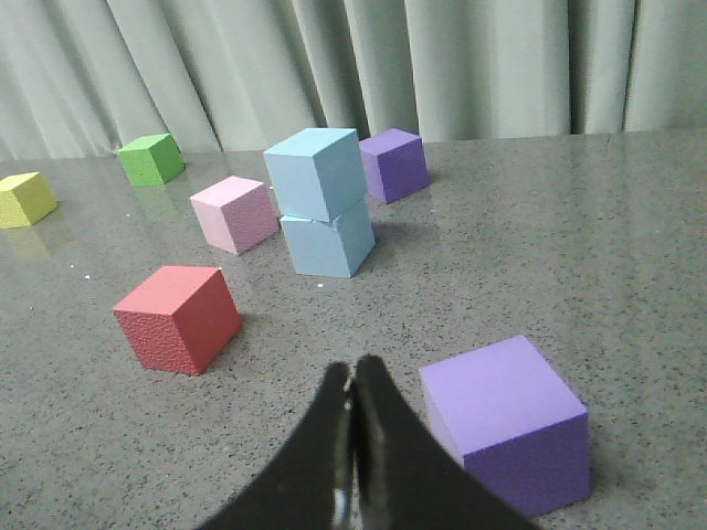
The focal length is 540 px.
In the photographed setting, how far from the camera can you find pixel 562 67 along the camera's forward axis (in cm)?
65.0

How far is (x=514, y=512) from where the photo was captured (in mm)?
63

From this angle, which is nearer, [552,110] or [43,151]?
[552,110]

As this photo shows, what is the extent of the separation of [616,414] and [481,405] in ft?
0.34

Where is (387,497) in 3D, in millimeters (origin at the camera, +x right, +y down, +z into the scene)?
(5, 31, 68)

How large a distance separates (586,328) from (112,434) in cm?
34.2

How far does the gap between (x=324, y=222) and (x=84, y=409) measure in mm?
239

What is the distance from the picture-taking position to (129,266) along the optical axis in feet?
2.03

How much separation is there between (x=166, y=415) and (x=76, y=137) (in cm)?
85.8

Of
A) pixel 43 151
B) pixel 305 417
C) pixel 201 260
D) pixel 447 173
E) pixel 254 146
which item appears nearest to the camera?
pixel 305 417

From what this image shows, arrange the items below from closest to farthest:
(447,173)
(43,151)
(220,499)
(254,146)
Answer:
(220,499) → (447,173) → (254,146) → (43,151)

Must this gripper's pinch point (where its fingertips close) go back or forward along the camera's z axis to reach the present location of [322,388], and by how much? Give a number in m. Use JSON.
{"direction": "back", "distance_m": 0.018}

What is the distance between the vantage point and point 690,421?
0.984 ft

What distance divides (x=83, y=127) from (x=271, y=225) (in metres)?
0.64

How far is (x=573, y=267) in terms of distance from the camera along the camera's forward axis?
17.24 inches

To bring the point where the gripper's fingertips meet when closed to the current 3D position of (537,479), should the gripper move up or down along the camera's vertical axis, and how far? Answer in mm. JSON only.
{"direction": "down", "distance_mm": 75}

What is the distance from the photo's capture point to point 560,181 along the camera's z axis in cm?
56.7

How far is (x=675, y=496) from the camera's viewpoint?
0.27 m

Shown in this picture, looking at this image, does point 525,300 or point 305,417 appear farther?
point 525,300

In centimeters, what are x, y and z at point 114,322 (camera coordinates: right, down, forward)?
(-22.5, 6.7, 52.2)

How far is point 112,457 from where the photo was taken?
0.37 m

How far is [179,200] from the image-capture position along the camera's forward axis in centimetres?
76.4

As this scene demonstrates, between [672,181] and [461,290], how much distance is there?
24.6 cm

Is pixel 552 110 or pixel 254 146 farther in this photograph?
pixel 254 146

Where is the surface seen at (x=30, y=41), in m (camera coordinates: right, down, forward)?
(-0.568, -0.374, 0.973)

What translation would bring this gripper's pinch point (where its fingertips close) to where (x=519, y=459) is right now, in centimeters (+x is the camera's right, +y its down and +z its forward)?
(7.4, 6.3, 13.4)

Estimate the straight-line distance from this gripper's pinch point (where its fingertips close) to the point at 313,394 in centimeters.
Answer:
27.4
